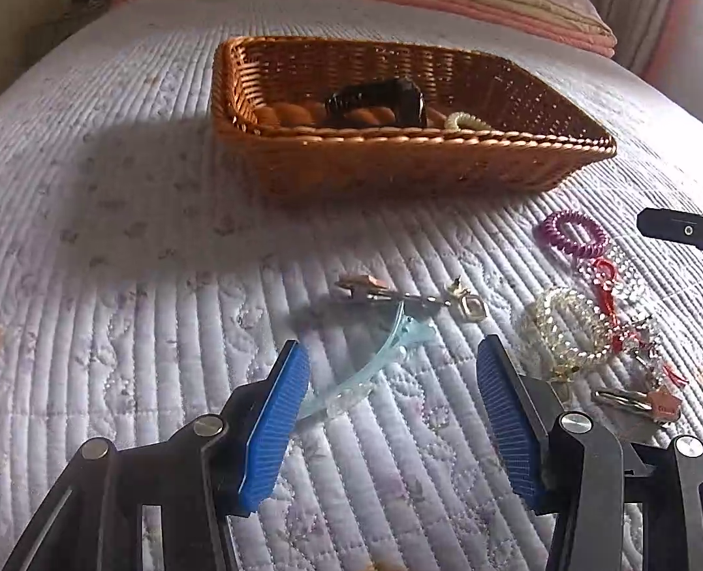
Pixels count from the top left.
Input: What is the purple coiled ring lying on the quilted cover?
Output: A spiral hair tie
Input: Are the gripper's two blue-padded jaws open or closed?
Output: The jaws are open, with a wide gap between them.
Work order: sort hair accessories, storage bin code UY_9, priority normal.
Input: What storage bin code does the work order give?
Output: The storage bin code is UY_9.
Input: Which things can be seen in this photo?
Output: Wicker basket, coiled bands, hair clips, light blue curved item, quilted cover, gripper jaws
Input: Work out how far the wicker basket at [277, 156] is from the camera's viewpoint.
Output: Around 18.4 cm.
Input: Tell me the distance from the viewpoint to the spot at [665, 406].
Output: Around 15.6 cm.
Input: The spot at [169, 527] or the spot at [100, 241]: which one is farther away from the camera?
Output: The spot at [100, 241].
